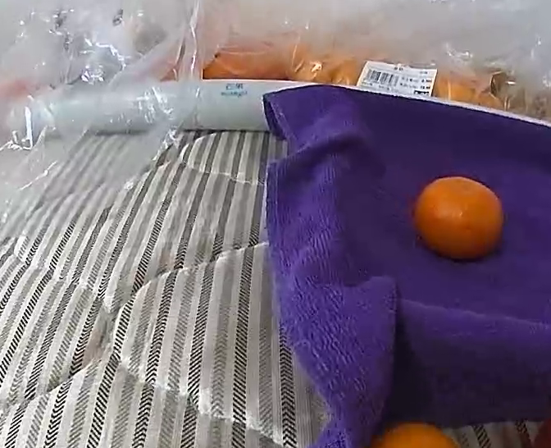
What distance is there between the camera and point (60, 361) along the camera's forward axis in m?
0.172

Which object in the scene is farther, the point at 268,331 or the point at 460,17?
the point at 460,17

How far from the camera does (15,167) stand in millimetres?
231

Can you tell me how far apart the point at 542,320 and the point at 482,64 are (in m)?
0.286

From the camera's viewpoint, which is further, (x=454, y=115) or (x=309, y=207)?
(x=454, y=115)

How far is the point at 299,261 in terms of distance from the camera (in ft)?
0.518

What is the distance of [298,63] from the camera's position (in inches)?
15.65

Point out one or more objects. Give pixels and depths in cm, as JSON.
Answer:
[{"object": "striped bedcover", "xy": [55, 427], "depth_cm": 14.7}]

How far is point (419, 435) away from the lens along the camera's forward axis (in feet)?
0.367

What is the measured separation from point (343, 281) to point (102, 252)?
13.0cm

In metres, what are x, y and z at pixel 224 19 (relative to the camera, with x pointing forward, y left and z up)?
(0.363, 0.047, 0.156)

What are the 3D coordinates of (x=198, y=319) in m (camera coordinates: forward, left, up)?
(0.188, 0.029, -0.034)

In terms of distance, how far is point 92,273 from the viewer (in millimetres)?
214

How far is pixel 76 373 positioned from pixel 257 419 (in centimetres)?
7.0

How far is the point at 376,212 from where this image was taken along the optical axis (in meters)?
0.214

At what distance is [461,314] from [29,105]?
23.8 cm

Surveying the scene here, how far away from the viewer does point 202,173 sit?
28.8cm

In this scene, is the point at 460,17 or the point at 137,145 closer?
the point at 137,145
